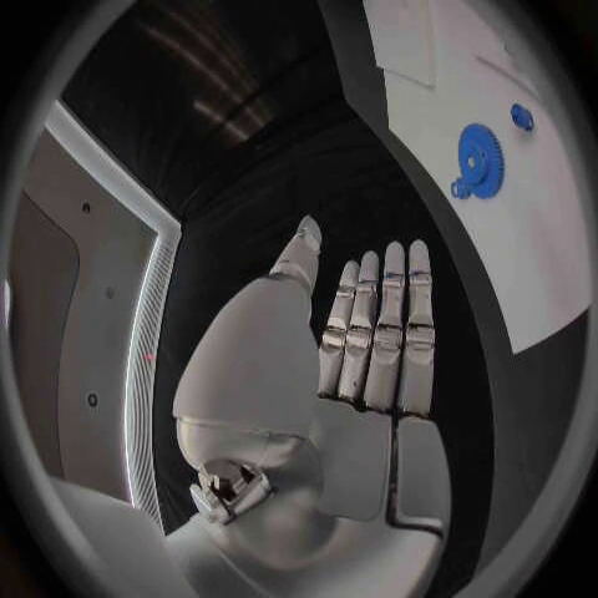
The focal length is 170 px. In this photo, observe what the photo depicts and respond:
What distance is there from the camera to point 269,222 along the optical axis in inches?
40.44

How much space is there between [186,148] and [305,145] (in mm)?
1014

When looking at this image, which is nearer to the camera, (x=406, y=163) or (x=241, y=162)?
(x=406, y=163)

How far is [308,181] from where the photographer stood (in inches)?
38.62

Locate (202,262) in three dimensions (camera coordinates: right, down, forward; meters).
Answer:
(-0.817, -0.249, 1.248)

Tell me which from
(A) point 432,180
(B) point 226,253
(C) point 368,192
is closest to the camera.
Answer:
(A) point 432,180

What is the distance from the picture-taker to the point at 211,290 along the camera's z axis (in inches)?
43.91

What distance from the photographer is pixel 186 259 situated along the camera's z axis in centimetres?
139.0

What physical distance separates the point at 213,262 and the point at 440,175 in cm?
133.5

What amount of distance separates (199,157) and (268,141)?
2.043ft

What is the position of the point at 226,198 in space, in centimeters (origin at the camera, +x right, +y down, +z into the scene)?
(-67.8, -73.0, 133.7)

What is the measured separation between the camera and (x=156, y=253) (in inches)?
51.67

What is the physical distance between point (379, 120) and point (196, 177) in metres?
1.679

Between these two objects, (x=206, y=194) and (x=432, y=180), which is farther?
(x=206, y=194)

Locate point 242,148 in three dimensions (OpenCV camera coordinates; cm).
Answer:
(-51.8, -106.0, 120.9)

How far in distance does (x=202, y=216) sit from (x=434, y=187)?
1.818m

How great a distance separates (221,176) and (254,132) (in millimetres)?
493

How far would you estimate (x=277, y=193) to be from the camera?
3.500ft

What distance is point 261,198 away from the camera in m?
1.125

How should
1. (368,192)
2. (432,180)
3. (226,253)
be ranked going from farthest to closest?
(226,253) → (368,192) → (432,180)

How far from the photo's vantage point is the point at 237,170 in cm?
133.5

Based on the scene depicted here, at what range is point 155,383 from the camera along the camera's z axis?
47.40 inches

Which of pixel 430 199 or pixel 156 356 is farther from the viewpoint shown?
pixel 156 356
